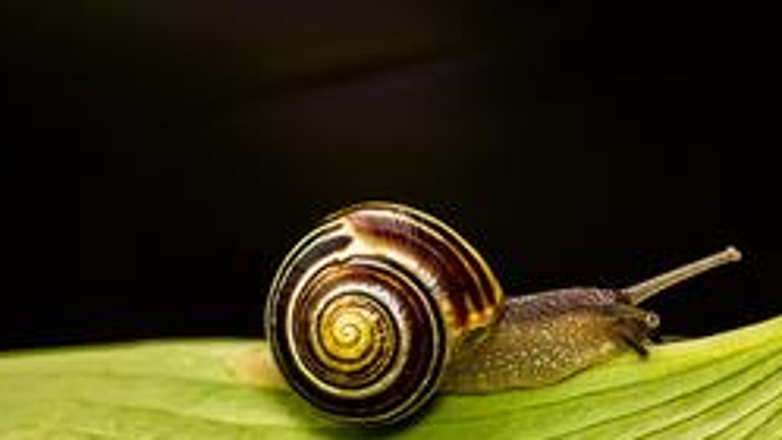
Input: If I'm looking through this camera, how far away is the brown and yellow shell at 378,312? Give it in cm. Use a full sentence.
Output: The brown and yellow shell at 378,312 sits 33.2 centimetres from the camera.
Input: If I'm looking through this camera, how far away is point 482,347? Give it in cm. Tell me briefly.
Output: Point 482,347 sits 34.2 centimetres from the camera.
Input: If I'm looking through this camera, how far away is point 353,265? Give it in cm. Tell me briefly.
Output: Point 353,265 sits 33.4 centimetres from the camera.
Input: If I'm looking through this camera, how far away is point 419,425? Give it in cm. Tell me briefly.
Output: Point 419,425 sits 33.9 centimetres from the camera.
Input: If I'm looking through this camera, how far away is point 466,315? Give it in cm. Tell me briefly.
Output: Point 466,315 sits 33.8 centimetres from the camera.
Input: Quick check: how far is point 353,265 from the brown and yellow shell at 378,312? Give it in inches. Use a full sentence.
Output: A string stretched from point 353,265 to the brown and yellow shell at 378,312 would measure 0.2 inches.
